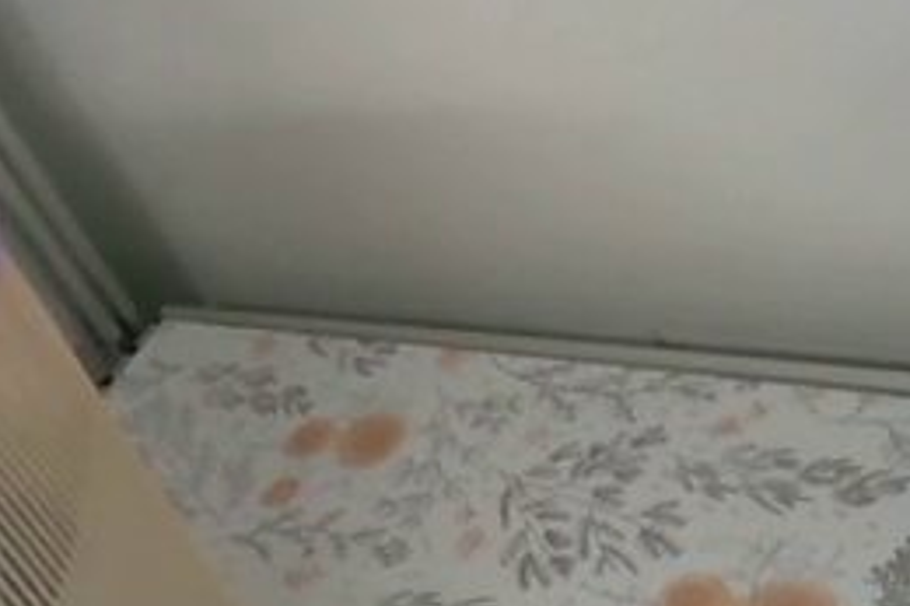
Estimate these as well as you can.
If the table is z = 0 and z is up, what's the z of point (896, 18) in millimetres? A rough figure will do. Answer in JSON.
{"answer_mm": 153}
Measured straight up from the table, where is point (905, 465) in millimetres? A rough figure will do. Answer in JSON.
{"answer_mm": 0}
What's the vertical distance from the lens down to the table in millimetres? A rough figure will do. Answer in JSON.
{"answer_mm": 455}
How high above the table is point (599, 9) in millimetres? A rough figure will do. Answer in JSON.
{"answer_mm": 166}
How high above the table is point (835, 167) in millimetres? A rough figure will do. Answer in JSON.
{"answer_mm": 81}
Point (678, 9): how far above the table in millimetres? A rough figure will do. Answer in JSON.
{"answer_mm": 164}
